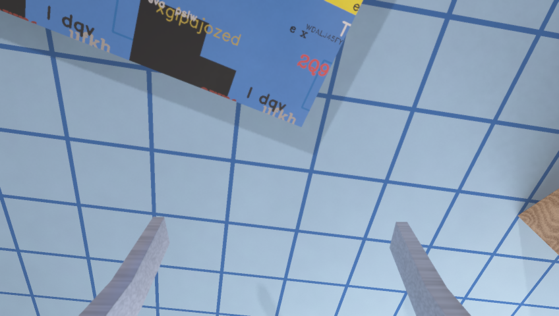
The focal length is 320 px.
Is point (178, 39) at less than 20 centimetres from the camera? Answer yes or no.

yes

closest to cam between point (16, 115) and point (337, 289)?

point (16, 115)

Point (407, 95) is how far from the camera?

14.7 centimetres

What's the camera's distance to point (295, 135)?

15.6 centimetres

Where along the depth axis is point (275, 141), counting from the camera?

15.8 centimetres

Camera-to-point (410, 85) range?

14.5 centimetres

